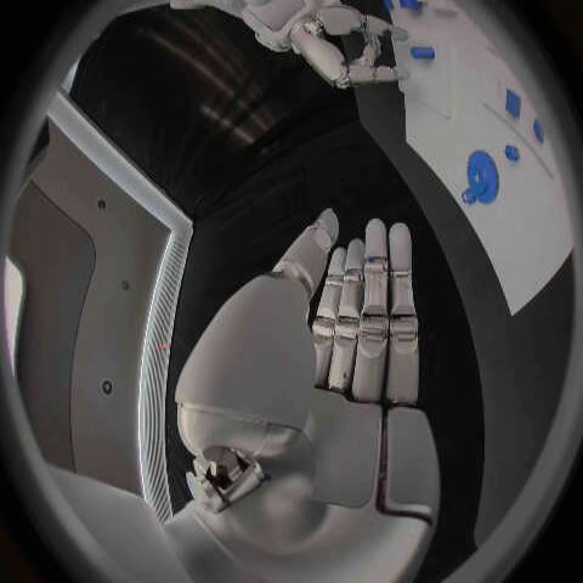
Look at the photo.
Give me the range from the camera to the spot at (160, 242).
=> Somewhere near 1142 millimetres.
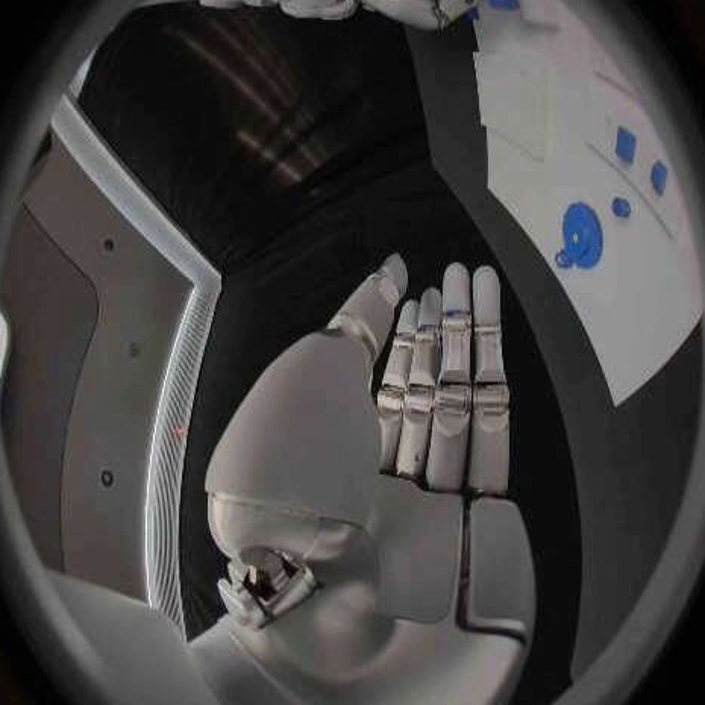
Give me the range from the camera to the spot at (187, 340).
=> Somewhere near 1123 millimetres.
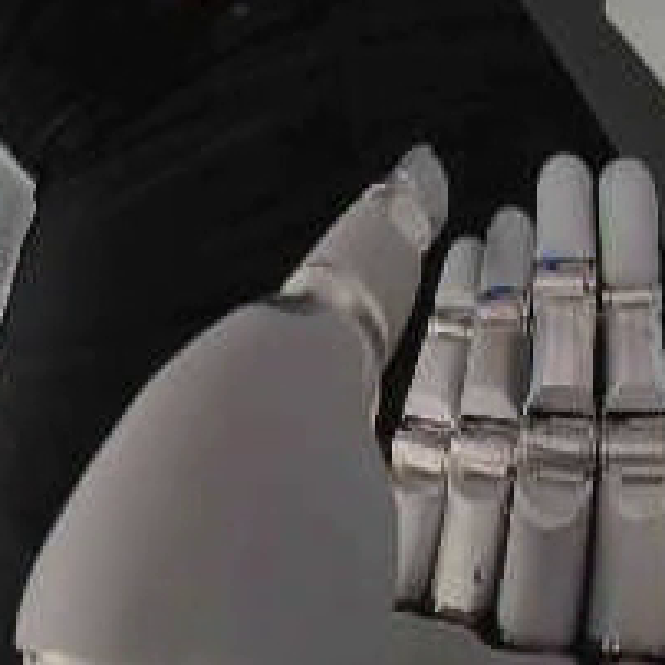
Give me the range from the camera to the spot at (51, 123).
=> Somewhere near 1418 millimetres.
